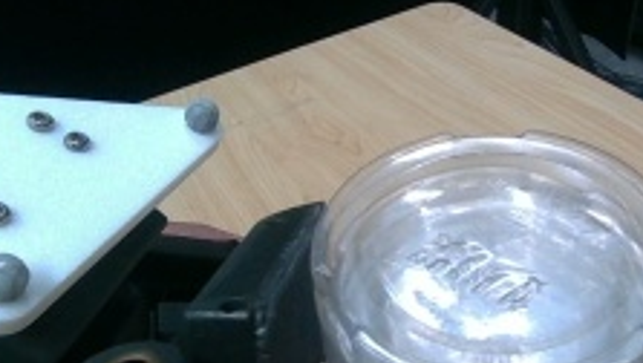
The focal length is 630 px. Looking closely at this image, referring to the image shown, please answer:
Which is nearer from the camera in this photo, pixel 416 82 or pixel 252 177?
pixel 252 177

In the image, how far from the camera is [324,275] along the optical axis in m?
0.086

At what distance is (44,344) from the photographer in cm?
13.2

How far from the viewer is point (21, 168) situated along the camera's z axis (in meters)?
0.123

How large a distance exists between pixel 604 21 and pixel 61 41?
1.200 meters

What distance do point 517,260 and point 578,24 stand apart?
1681 millimetres

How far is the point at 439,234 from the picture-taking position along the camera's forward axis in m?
0.087

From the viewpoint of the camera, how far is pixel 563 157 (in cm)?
9.0

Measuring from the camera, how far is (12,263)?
0.104 metres

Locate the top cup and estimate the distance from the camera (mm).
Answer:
(497, 298), 78 mm

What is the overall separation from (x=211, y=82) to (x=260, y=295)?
464 millimetres

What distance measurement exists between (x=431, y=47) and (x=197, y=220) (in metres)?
0.255

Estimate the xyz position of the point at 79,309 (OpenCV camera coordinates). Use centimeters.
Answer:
(-5.0, 2.7, 14.0)

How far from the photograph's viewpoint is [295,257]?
0.086m

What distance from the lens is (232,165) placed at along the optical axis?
1.415 feet

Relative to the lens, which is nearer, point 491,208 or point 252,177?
point 491,208

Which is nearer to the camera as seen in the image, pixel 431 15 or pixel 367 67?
pixel 367 67

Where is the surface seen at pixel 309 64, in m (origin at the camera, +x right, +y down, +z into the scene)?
(-0.007, -0.095, 0.529)
